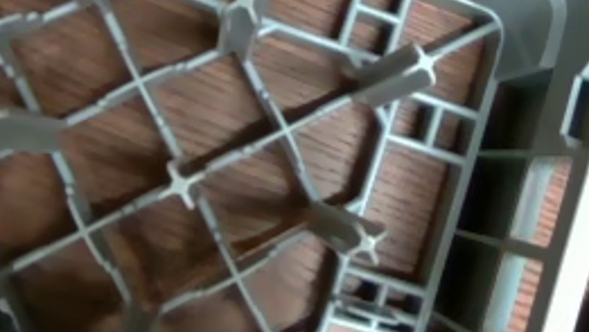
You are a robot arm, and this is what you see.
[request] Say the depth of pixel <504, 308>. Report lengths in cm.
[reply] 23.6 cm
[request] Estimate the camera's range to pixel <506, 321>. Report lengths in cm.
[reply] 23.7 cm
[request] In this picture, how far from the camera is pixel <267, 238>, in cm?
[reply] 28.9 cm
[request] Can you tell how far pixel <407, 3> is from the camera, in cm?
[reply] 27.8 cm
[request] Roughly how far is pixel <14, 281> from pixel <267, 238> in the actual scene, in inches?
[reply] 3.6 in
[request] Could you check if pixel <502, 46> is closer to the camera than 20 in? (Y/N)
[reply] Y
